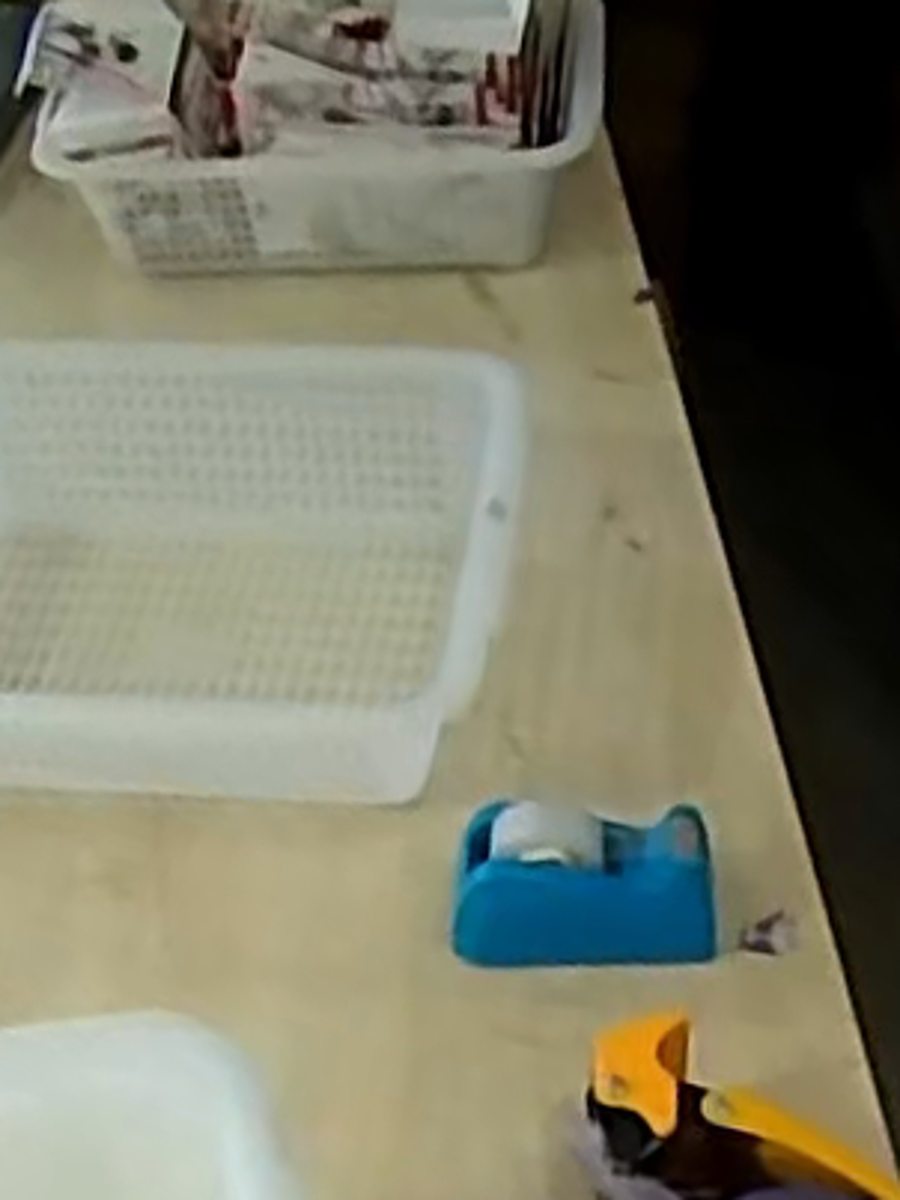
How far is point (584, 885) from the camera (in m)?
0.774
